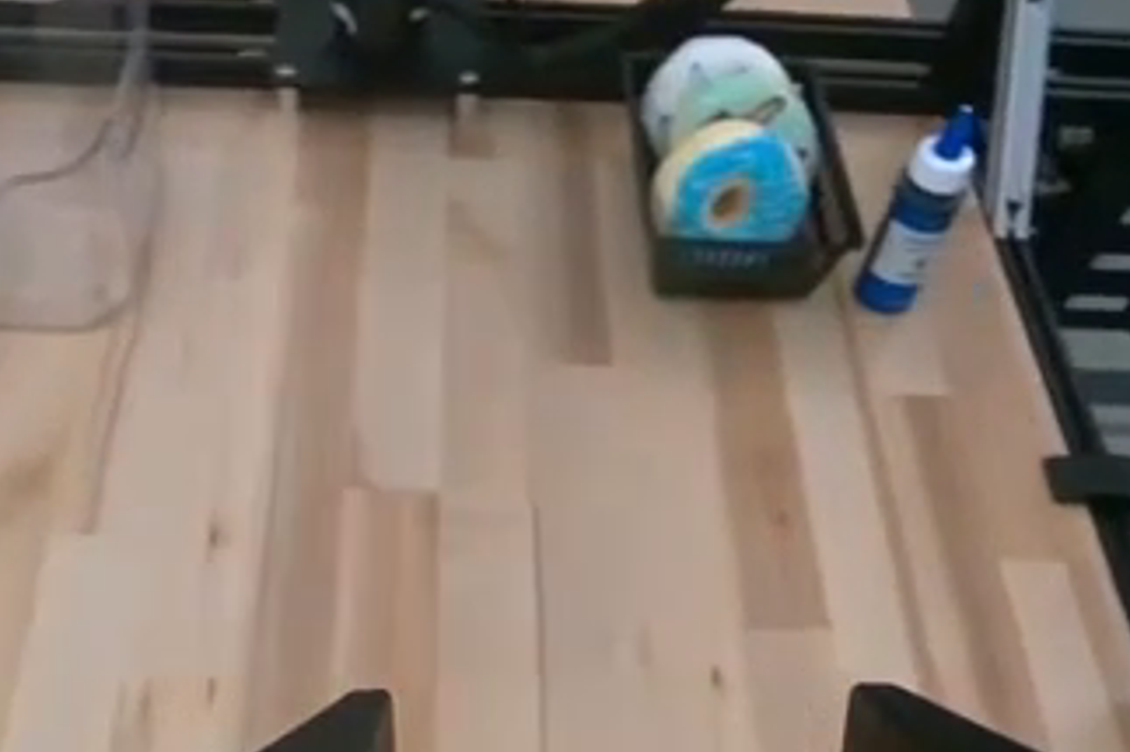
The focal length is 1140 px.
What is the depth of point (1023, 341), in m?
0.624
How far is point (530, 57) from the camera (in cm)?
69.5
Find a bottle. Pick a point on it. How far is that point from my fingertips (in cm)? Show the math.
Where the fingertips would meet: pixel (637, 731), depth: about 11.0 cm
Bottle: pixel (932, 190), depth: about 55.9 cm
Forward = object depth - fingertip depth = 55.9 - 11.0 = 44.9 cm
Right of the fingertips: about 18.8 cm
Down from the fingertips: about -18.9 cm
Total distance = sqrt(forward^2 + right^2 + down^2) = sqrt(44.9^2 + 18.8^2 + (-18.9)^2) = 52.2 cm
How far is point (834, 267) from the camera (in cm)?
64.6
